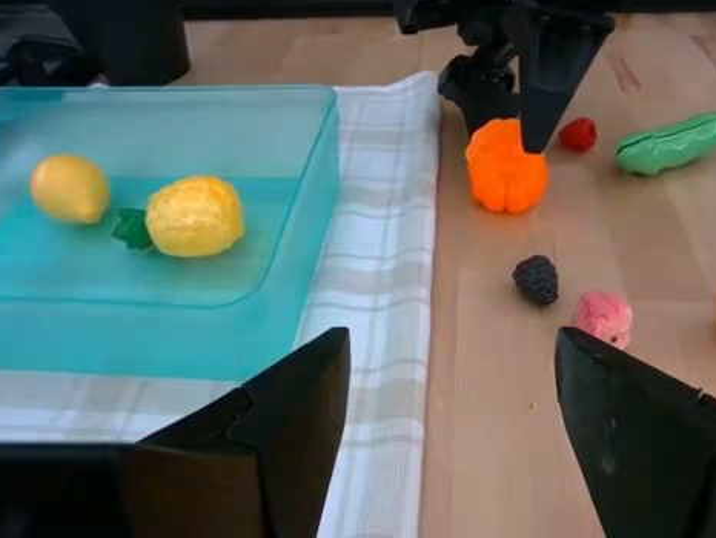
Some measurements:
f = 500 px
With a close-up lens at one fixed working distance, which of the blackberry @ [537, 278] or the bumpy yellow fruit @ [195, 225] would take less scanning to image completely?
The blackberry

Of the blackberry @ [537, 278] and the bumpy yellow fruit @ [195, 225], how many sit further left in the photo than the bumpy yellow fruit @ [195, 225]: one or none?
None

If a lid made to fit the bumpy yellow fruit @ [195, 225] were put over the blackberry @ [537, 278], would it be too small?
No

If the photo were rotated 90 degrees clockwise, would the blackberry @ [537, 278] appear above or below the bumpy yellow fruit @ [195, 225]?
Below

